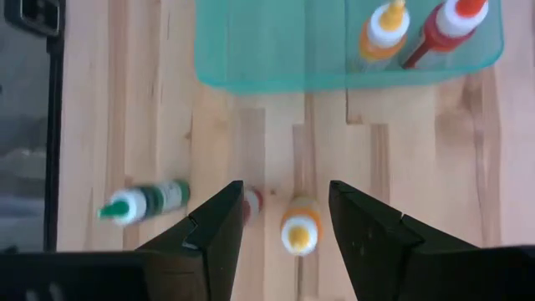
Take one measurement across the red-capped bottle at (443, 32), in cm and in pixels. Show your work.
Physical size ≈ 3.1 cm
Edges: (428, 16), (457, 46)
Apparent size = √((457 - 428)² + (46 - 16)²) = 42 px
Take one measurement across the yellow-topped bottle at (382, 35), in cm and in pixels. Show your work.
Physical size ≈ 3.3 cm
Edges: (362, 31), (405, 40)
Apparent size = √((405 - 362)² + (40 - 31)²) = 44 px
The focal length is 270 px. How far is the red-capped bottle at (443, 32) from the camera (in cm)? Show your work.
Distance from the camera = focal length · physical size / apparent size = 270 · 3.1 / 42 = 19.9 cm
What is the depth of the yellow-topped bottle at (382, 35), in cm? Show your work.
Distance from the camera = focal length · physical size / apparent size = 270 · 3.3 / 44 = 20.2 cm
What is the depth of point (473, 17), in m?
0.18
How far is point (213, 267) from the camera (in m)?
0.06
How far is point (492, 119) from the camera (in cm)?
26.4
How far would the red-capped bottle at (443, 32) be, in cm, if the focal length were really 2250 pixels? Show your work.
Distance from the camera = focal length · physical size / apparent size = 2250 · 3.1 / 42 = 166.1 cm
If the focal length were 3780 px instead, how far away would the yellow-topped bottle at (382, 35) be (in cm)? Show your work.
Distance from the camera = focal length · physical size / apparent size = 3780 · 3.3 / 44 = 283.5 cm
